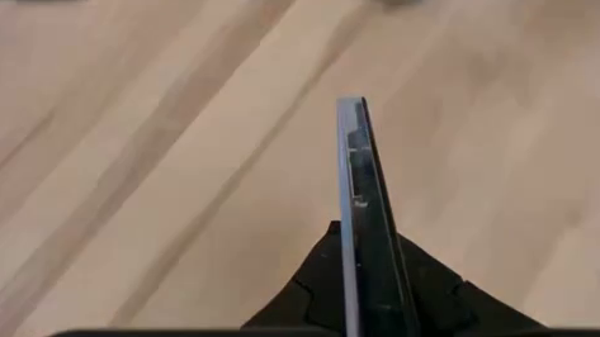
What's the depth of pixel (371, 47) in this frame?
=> 0.290 metres
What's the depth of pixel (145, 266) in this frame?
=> 0.250 metres
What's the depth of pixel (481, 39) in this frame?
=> 0.296 metres
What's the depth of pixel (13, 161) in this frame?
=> 0.260 metres
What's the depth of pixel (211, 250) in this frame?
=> 0.254 metres
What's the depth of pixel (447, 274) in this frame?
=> 0.076 metres
